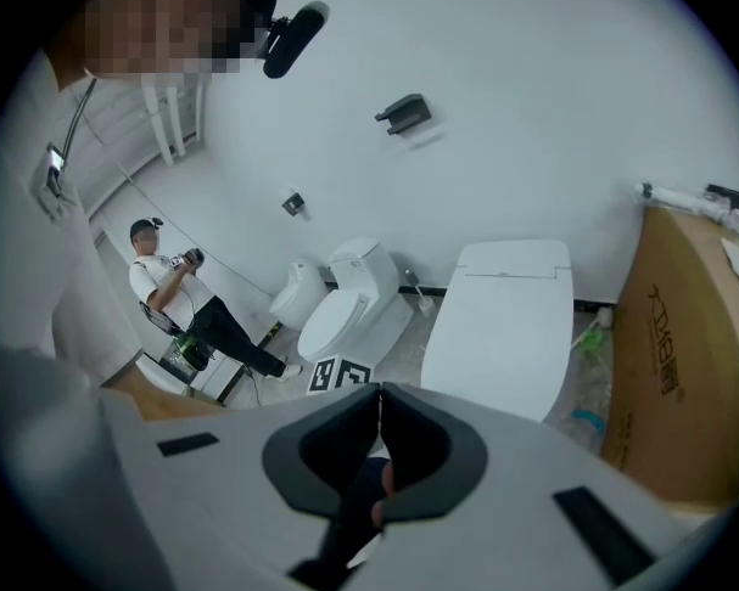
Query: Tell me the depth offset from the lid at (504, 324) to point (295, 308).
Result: By about 134 centimetres.
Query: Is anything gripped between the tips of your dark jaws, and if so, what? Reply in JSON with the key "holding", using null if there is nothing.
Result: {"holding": null}
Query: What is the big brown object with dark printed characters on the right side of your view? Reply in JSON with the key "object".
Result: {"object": "cardboard box"}
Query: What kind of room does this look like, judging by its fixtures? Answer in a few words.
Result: A bathroom with white walls
